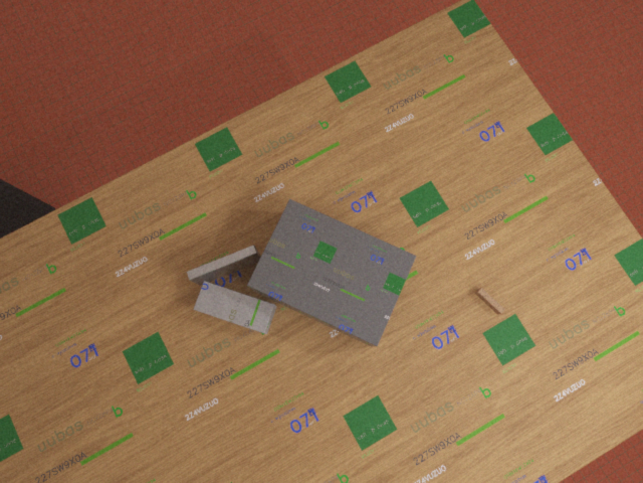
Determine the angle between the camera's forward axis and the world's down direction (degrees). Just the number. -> 12
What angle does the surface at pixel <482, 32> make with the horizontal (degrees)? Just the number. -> 0
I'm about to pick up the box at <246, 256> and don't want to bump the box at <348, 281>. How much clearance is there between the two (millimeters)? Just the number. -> 12
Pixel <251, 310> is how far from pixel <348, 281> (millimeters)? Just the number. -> 166
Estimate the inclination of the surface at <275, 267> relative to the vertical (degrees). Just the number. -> 90
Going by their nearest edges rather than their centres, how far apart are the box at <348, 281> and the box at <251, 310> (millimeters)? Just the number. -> 6
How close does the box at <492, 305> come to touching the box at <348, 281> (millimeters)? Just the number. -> 123
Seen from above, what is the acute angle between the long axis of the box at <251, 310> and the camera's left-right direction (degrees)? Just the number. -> 18
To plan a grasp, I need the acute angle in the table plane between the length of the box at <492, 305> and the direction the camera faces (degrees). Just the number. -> 44
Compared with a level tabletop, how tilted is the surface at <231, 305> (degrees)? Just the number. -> 0
